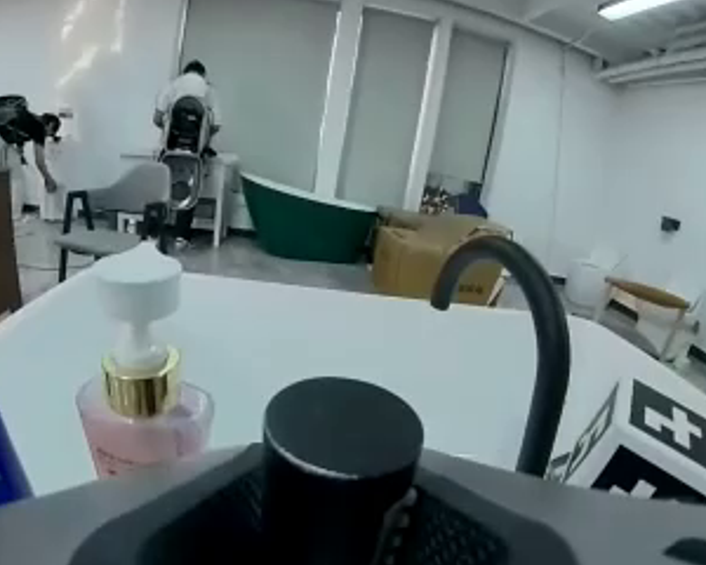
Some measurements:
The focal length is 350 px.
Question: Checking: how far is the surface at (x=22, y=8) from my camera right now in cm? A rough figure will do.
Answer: Looks like 221 centimeters.

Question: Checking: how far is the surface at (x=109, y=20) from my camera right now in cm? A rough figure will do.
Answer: Looks like 251 centimeters.

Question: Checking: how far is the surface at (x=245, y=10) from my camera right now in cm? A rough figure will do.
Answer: Looks like 285 centimeters.

